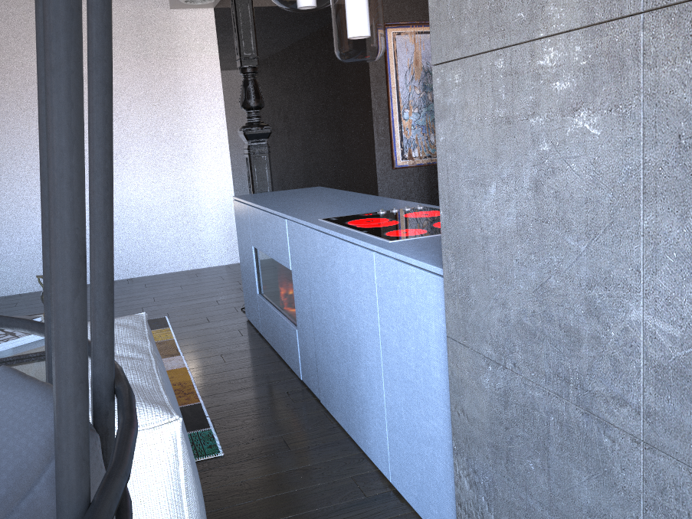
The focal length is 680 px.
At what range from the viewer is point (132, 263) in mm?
6364

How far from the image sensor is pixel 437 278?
5.80ft

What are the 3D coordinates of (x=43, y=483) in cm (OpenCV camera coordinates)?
(-13, 9, 28)

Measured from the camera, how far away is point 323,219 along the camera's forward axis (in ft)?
9.45

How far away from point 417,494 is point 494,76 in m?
1.32

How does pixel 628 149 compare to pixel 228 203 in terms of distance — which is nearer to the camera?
pixel 628 149

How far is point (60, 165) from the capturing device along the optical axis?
0.22 m

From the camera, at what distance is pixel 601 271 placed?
1.15 metres

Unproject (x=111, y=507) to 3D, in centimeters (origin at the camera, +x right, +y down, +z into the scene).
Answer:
(-9, 9, 25)

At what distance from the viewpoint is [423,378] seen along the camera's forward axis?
194 cm

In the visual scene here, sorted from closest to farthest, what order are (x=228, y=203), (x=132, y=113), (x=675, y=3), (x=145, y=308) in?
1. (x=675, y=3)
2. (x=145, y=308)
3. (x=132, y=113)
4. (x=228, y=203)

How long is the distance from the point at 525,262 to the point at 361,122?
6095mm

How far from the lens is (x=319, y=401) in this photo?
3108mm

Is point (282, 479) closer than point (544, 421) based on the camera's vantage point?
No

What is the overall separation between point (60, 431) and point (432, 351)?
5.48 feet

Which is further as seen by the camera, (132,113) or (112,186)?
(132,113)

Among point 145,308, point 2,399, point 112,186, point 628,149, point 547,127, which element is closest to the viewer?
point 2,399

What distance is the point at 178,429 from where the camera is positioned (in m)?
1.42

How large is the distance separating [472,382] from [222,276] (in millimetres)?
4678

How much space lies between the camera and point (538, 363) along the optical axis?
1370mm

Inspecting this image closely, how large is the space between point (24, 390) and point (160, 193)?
6.27m

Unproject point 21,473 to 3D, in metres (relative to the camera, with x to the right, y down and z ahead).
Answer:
(-0.13, 0.09, 0.28)

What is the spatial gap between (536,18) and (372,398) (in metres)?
1.50
